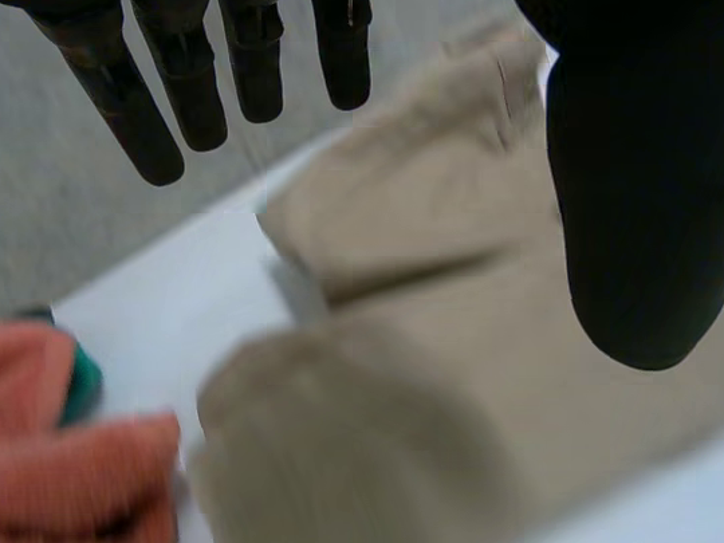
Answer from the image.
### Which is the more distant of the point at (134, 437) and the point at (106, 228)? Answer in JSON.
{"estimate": "point at (106, 228)"}

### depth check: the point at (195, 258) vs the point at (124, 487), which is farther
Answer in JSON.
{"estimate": "point at (195, 258)"}

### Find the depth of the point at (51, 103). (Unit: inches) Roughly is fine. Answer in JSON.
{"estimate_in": 21}

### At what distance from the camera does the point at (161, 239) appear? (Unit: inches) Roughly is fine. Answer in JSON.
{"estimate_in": 24}

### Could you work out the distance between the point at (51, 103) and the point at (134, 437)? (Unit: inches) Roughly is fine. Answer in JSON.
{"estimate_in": 17}

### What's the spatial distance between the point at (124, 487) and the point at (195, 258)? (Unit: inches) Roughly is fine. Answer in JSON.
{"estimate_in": 13}

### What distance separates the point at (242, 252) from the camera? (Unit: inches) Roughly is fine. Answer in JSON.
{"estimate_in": 20}

